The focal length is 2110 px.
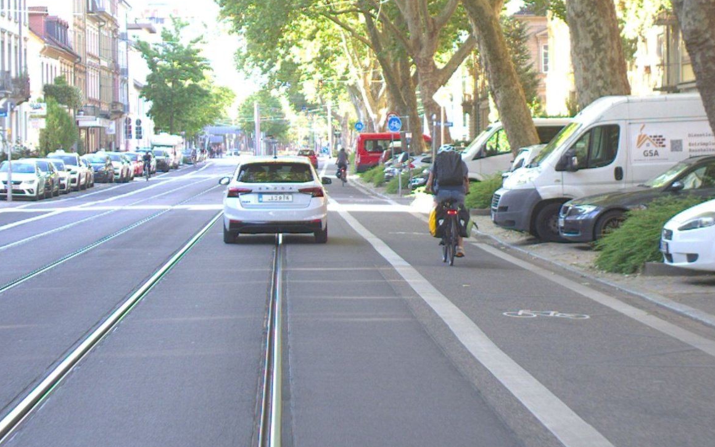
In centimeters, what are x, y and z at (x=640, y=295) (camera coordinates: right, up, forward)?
(314, -79, 2358)

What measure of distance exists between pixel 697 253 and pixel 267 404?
11.6 metres

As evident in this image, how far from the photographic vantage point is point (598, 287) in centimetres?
2477

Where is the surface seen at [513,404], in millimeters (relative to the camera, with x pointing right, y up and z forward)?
(947, -1088, 12879)

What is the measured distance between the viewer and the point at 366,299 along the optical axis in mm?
21579

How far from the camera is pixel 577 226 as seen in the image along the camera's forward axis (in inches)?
1298

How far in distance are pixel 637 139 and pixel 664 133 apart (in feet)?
1.56

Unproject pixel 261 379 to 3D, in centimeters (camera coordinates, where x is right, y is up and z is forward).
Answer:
(-64, -103, 1411)

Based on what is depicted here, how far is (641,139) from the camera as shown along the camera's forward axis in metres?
34.9

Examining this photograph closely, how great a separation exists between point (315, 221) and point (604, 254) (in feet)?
15.7

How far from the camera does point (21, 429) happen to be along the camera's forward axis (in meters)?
11.4

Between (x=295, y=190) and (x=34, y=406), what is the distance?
830 inches

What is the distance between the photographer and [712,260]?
23229 millimetres

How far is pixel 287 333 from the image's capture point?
17737 millimetres

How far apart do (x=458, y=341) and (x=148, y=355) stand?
9.11 feet

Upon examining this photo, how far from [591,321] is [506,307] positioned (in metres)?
1.58

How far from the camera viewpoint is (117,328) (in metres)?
18.2

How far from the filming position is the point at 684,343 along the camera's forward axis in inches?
683
